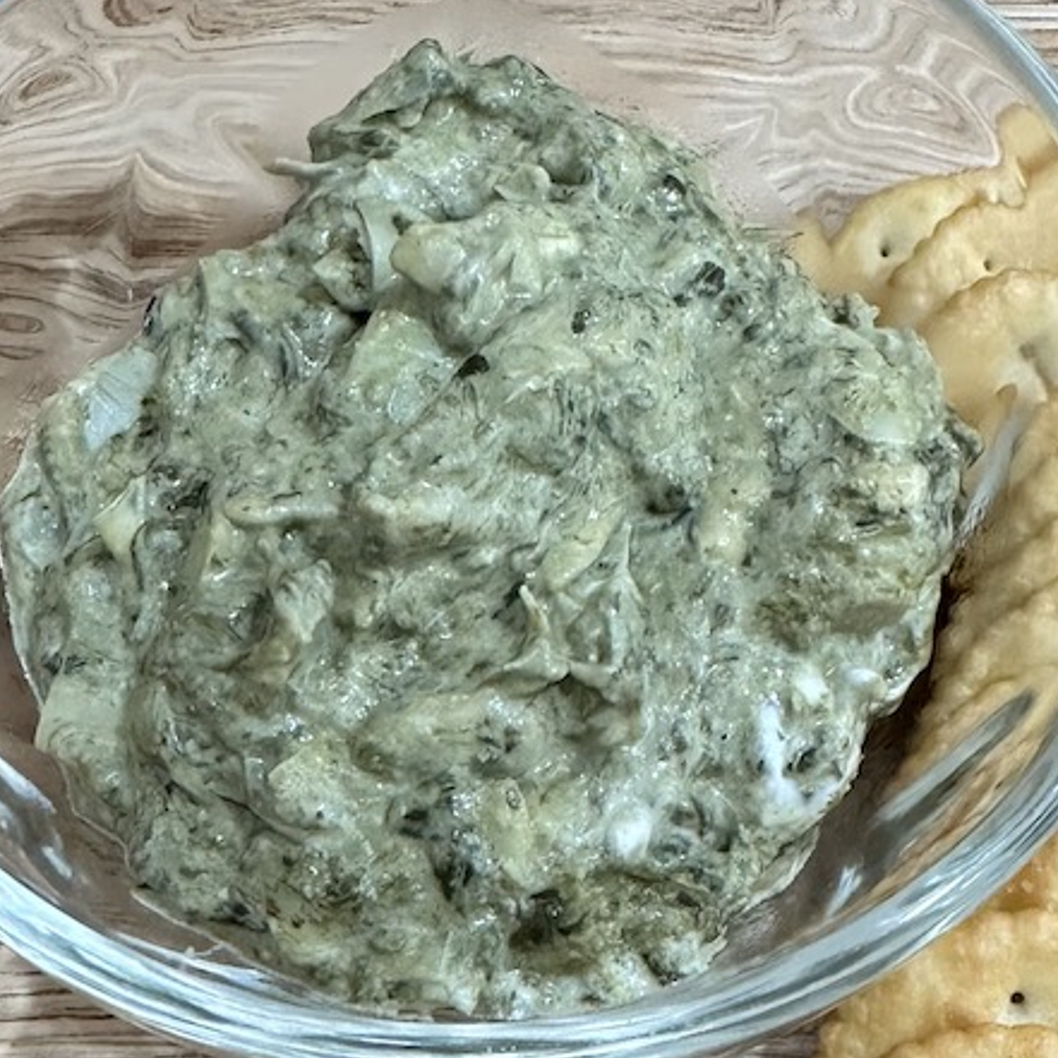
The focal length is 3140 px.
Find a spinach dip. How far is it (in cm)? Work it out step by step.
Pixel: (478, 562)
Opposite edges: (147, 886), (788, 260)
Apparent size = sqrt((788 - 147)^2 + (886 - 260)^2) = 896 px
True size ≈ 7.9 cm
Distance from the camera = focal length * true size / apparent size = 3140 * 7.9 / 896 = 27.7 cm
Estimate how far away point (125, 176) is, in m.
0.325
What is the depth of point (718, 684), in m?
0.278
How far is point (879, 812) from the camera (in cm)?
29.8
